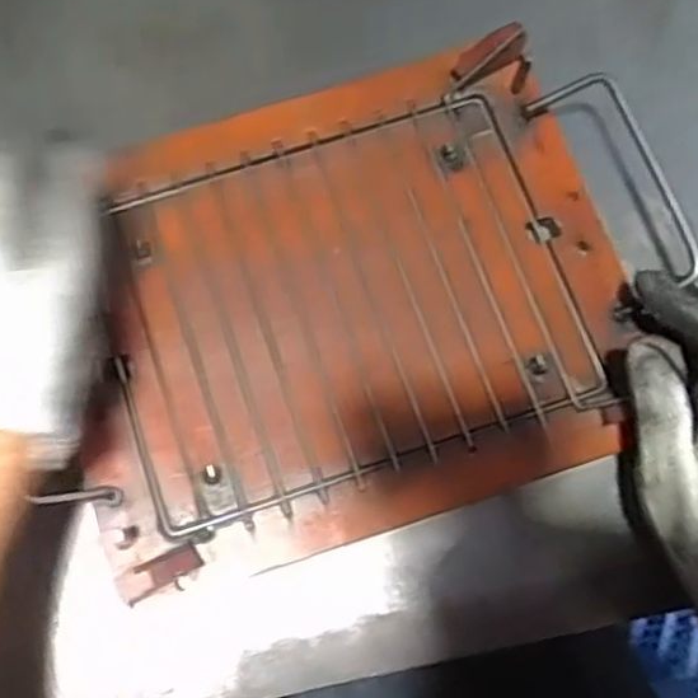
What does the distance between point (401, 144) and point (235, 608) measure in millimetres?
267

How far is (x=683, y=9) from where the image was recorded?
0.533m

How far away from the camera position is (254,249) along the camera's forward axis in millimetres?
468

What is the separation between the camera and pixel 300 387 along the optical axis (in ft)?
1.479

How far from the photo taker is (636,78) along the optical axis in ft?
1.721

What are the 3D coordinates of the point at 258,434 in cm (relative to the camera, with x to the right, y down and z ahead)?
(-4.7, 4.4, 43.9)

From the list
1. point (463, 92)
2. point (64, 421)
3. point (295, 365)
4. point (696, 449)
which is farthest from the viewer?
point (463, 92)

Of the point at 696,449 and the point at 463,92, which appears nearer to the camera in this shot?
the point at 696,449

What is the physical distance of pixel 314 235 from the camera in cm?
47.4

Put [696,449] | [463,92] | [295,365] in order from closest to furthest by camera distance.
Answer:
[696,449] < [295,365] < [463,92]

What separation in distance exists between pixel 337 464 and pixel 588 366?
0.469 feet

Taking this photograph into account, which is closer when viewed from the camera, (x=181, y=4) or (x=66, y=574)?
(x=66, y=574)

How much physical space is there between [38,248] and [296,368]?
15.9 centimetres

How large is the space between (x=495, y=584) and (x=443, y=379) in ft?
0.356

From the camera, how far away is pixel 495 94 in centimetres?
49.9

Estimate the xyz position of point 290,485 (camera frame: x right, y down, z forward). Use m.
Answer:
(-0.030, 0.070, 0.435)

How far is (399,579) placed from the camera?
437 millimetres

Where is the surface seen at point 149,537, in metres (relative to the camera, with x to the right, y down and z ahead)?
(-0.101, 0.095, 0.423)

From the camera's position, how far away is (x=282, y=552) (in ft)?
1.401

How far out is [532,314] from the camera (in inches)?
18.42

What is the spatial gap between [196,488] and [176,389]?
0.053 meters

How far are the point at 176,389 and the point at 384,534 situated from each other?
0.131 meters

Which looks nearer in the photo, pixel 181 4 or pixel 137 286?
pixel 137 286
